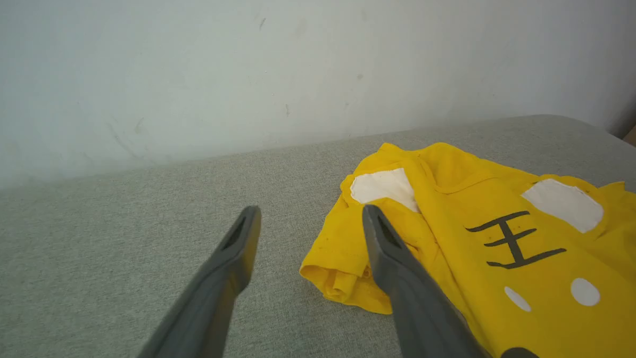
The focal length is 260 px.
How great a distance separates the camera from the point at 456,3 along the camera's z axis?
39.6 centimetres

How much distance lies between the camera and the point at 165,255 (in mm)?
208

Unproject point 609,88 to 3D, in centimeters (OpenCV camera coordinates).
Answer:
(74.5, -23.2, 62.2)

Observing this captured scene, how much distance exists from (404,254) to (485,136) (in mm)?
401

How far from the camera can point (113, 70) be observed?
0.341 metres

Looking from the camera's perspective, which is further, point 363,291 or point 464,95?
point 464,95

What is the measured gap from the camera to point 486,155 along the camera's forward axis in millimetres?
346

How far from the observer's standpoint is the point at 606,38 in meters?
0.514

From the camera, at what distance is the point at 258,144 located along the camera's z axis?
0.474 metres

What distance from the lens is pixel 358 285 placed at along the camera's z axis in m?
0.175

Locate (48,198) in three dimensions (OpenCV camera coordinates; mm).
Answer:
(-285, 21, 271)

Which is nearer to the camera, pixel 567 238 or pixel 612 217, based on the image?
pixel 567 238

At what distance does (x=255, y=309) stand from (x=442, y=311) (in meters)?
0.144

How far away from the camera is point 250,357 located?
15.4 centimetres

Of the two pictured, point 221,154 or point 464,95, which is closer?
point 221,154

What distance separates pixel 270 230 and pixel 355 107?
1.052ft

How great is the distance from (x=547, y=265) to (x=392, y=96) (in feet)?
1.197

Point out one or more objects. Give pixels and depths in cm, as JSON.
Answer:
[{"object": "wall", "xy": [195, 70], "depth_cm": 36.7}]
